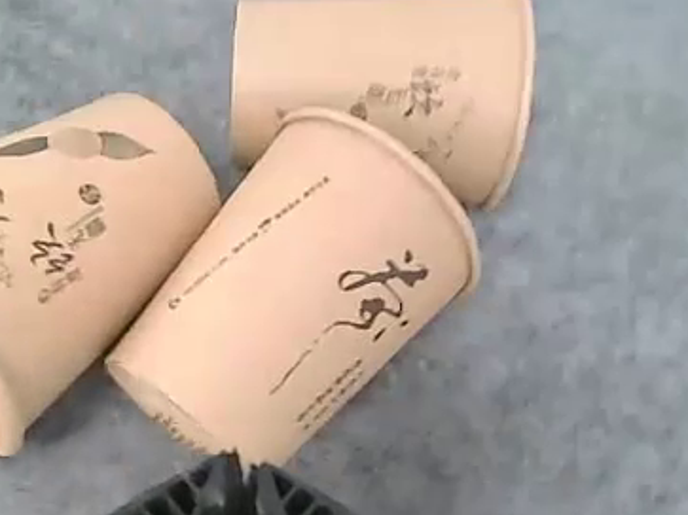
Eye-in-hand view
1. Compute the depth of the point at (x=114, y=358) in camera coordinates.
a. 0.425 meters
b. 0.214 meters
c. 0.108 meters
b
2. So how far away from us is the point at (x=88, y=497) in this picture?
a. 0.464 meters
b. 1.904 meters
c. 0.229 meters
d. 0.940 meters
c
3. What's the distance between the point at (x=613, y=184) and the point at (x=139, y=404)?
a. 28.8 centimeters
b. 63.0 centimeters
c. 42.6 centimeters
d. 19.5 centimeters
d
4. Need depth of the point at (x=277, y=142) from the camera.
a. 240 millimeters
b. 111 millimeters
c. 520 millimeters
a
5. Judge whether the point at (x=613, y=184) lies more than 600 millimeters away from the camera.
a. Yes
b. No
b
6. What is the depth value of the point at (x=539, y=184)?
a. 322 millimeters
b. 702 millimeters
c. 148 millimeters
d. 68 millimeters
a
